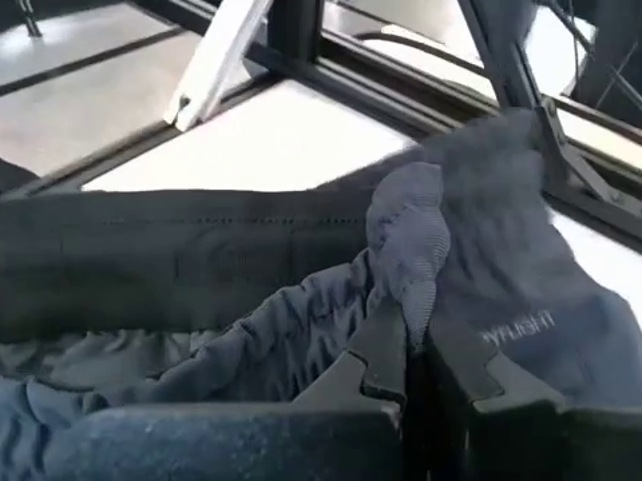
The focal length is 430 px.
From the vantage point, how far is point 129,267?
15.1cm

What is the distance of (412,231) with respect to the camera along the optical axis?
0.100m

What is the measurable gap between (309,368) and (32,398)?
82 millimetres

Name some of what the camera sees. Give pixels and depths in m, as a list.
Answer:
- trousers (409, 261): 0.096 m

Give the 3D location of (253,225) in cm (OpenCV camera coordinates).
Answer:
(-2.3, -0.5, 15.2)

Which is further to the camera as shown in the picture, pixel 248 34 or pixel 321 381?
pixel 248 34

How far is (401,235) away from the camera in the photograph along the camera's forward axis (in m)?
0.101

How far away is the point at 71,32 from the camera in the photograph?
201.5cm

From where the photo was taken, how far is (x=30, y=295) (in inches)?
6.01

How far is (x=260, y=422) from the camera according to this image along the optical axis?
34 mm

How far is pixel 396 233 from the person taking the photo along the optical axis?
102 mm

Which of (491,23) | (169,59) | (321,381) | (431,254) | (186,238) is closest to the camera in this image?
(321,381)

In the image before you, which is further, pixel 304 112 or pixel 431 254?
pixel 304 112

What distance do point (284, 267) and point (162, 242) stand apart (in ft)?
0.135

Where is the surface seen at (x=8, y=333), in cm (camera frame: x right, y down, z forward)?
(-10.5, 3.2, 15.6)

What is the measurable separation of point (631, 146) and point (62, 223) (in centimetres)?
37.8

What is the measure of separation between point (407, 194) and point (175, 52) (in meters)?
2.176

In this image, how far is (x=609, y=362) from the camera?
11.3cm
